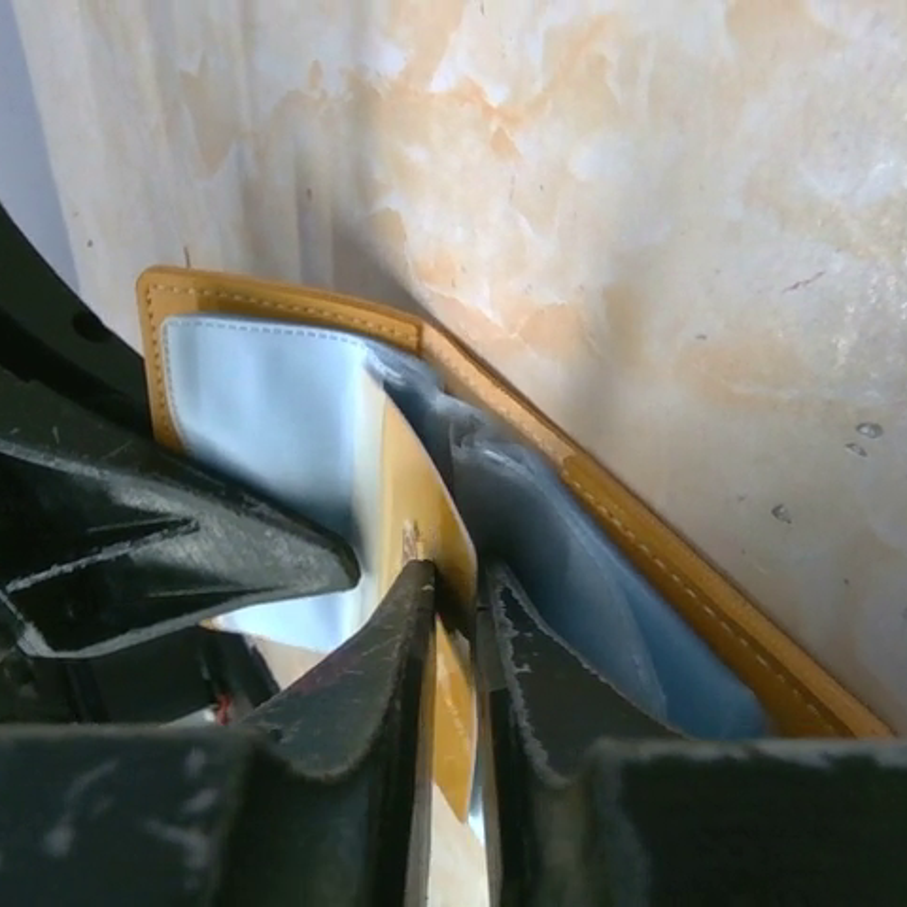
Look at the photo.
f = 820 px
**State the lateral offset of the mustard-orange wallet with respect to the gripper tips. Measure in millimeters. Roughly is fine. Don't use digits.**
Right forty-three millimetres.

